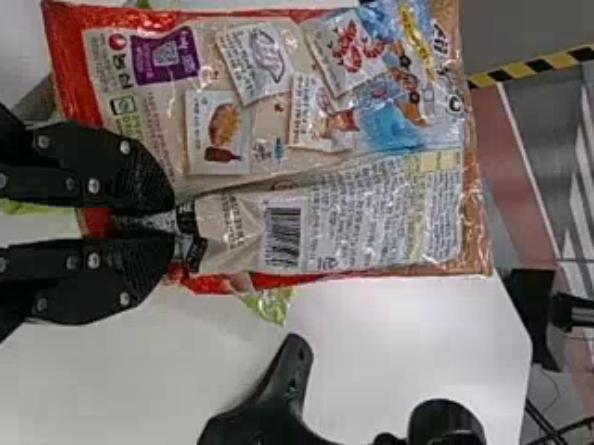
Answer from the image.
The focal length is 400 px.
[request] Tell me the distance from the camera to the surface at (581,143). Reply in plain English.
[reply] Depth: 18.7 feet.
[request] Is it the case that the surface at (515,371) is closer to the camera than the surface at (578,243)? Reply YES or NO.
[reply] YES
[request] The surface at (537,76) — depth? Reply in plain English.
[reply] Looks like 13.3 feet.
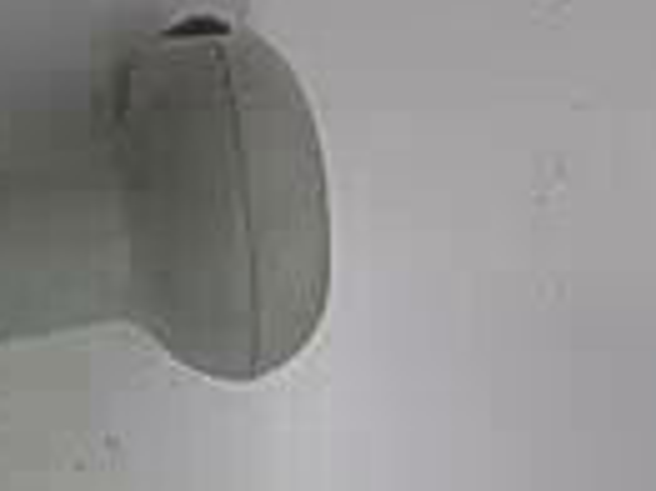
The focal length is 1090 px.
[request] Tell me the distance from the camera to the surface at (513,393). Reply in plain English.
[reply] Depth: 1.1 feet.
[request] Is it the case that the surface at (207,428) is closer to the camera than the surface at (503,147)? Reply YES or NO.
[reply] YES
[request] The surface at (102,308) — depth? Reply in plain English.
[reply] Looks like 0.7 feet.
